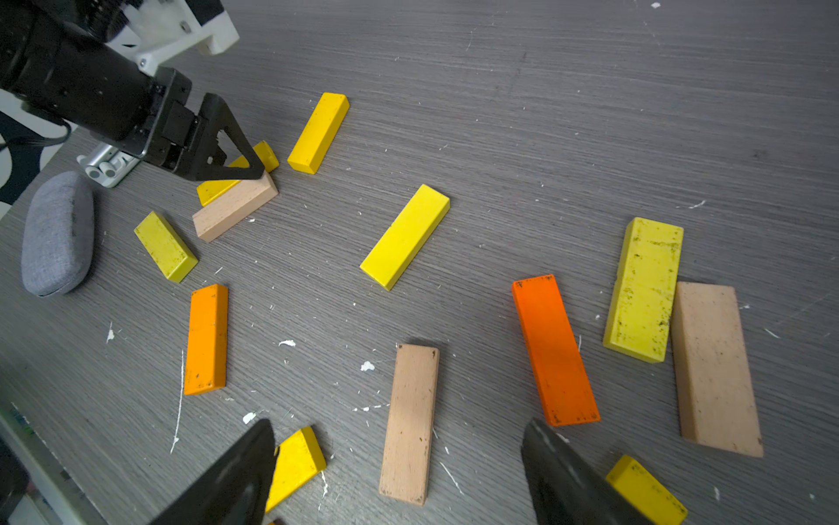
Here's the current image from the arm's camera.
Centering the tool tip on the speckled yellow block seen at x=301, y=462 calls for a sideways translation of 0.073 metres to the left.
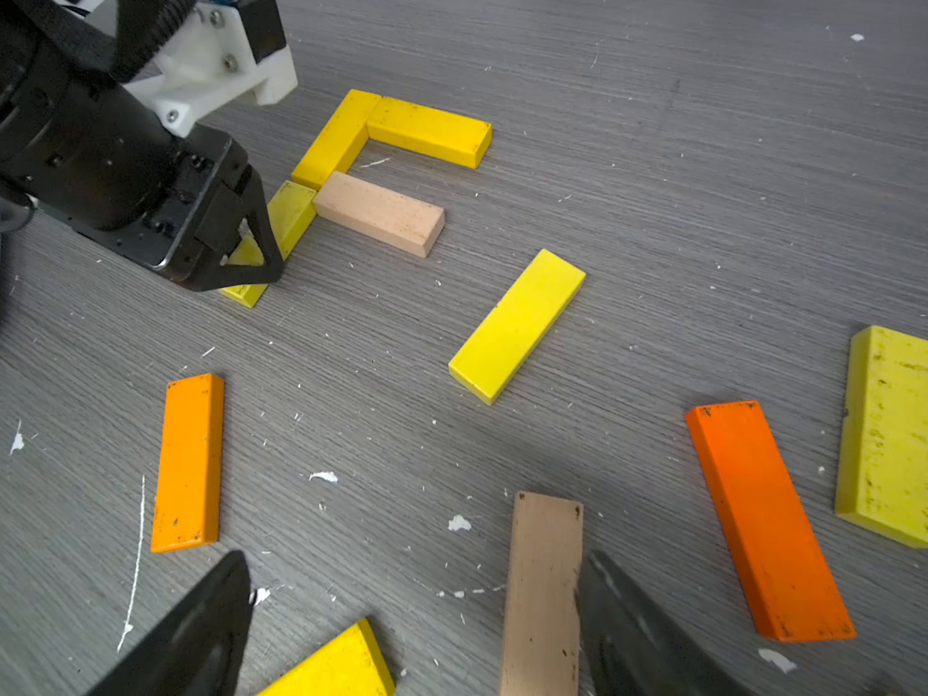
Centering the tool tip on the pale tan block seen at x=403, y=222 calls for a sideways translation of 0.015 metres to the left.
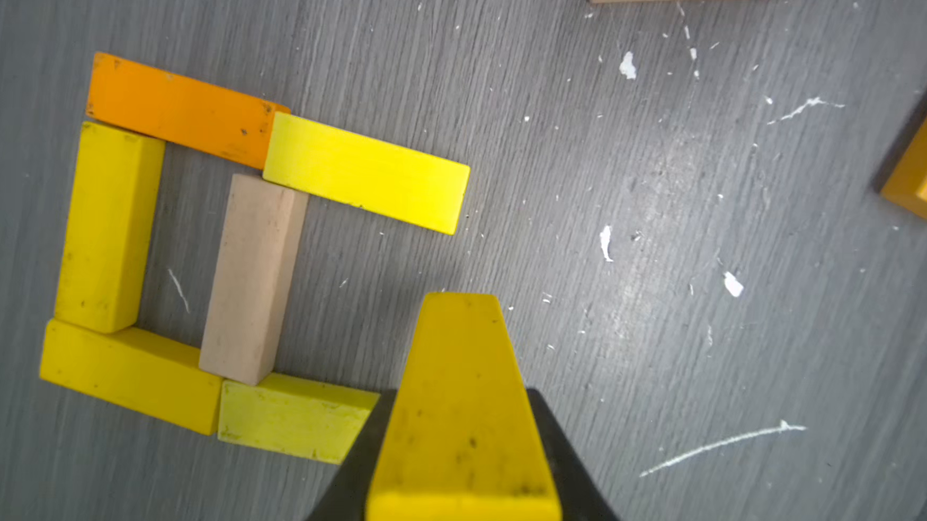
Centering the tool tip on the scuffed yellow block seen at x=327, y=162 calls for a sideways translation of 0.055 metres to the left.
